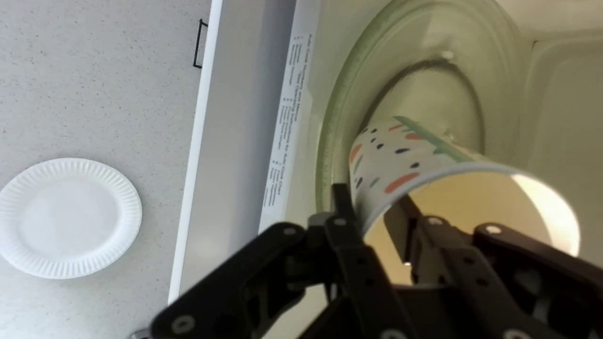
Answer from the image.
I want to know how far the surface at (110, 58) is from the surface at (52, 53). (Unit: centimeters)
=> 8.7
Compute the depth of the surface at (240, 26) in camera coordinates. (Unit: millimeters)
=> 232
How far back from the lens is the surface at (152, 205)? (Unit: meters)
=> 0.723
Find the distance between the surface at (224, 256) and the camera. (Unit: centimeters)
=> 25.6
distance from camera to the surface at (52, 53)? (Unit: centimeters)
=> 58.3
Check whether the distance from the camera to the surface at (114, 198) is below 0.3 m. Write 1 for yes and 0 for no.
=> 0
